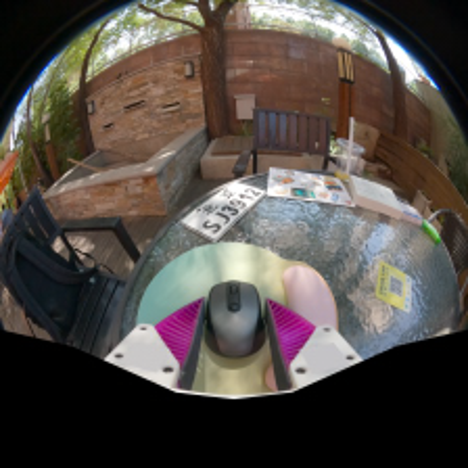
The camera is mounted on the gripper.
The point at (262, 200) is 0.0 cm above the table.
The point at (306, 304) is 2.4 cm above the table.
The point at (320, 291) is 2.2 cm above the table.
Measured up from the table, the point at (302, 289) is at 2.2 cm.
